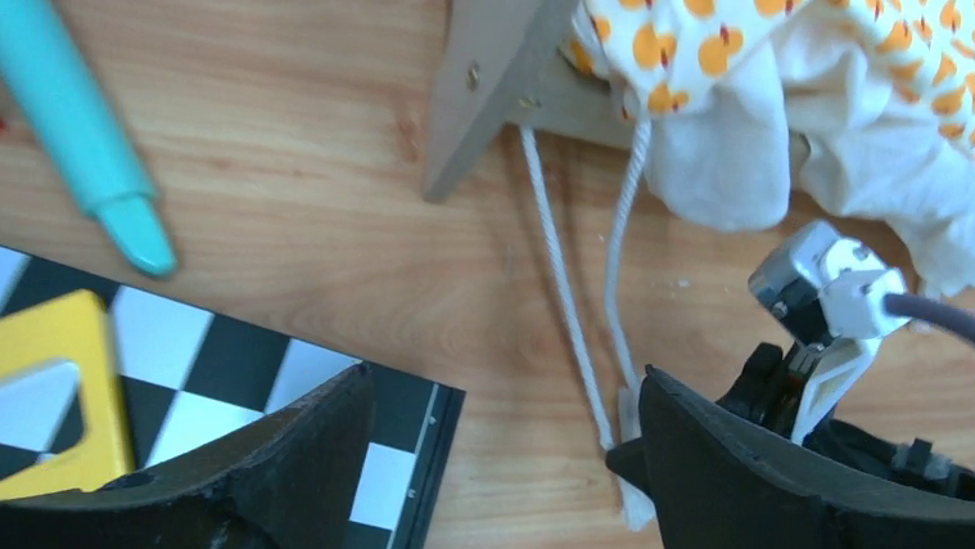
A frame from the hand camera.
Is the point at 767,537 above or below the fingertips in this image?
below

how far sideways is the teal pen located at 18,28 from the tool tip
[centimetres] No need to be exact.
21 left

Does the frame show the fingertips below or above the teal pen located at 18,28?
below

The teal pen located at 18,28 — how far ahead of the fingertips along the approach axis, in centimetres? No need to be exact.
16

